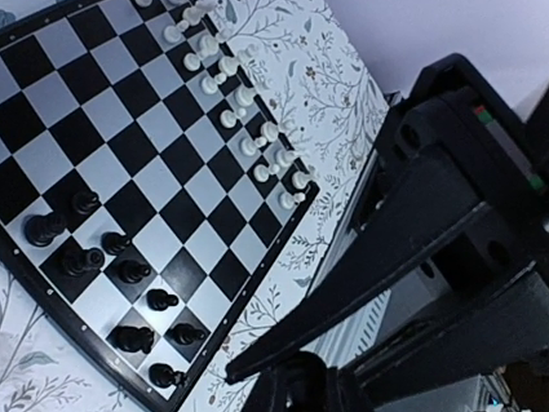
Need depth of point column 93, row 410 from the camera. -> 10 inches
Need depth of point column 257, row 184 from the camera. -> 16 inches
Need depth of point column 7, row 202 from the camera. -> 9 inches
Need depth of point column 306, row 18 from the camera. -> 22 inches
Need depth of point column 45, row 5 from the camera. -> 11 inches
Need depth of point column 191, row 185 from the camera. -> 13 inches
